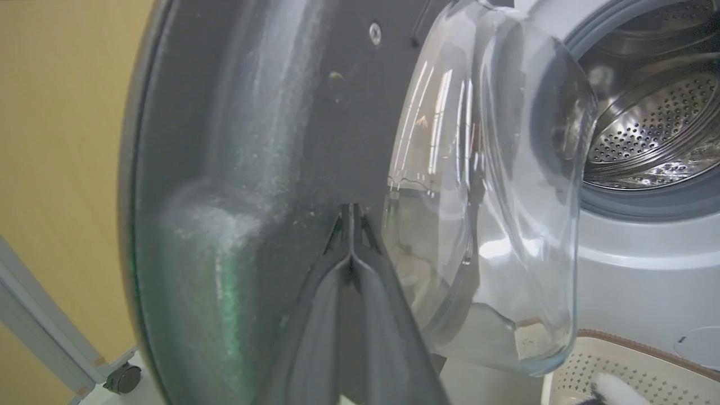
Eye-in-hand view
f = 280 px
Is the surface at [603, 345] less than 20 cm from the camera? (yes/no) Answer: No
Would you say the surface at [126, 381] or the surface at [649, 227] is farther from the camera? Answer in a sentence. Answer: The farther one is the surface at [126, 381].
I need to know if the surface at [104, 349] is closer than 100 cm to the camera. (yes/no) Answer: Yes
Depth reading at the surface at [137, 385]? Answer in a sentence. Answer: The depth is 63.7 cm.
What's the depth to the surface at [584, 277]? Tell me briefly. Answer: Approximately 47.5 cm.
